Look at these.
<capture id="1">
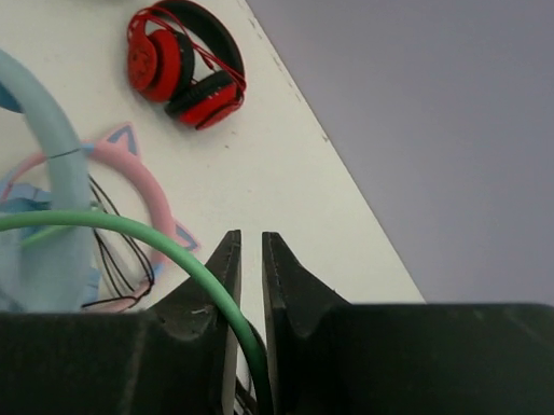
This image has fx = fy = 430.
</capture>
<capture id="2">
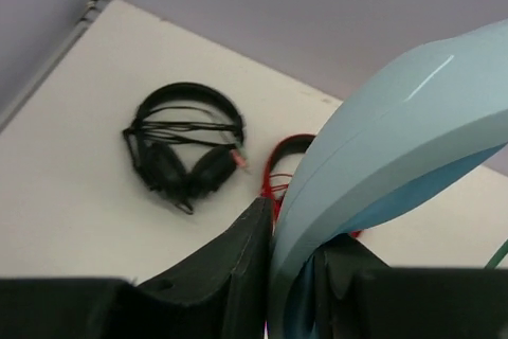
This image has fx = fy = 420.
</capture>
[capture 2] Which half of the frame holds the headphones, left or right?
Left
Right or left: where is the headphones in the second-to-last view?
Left
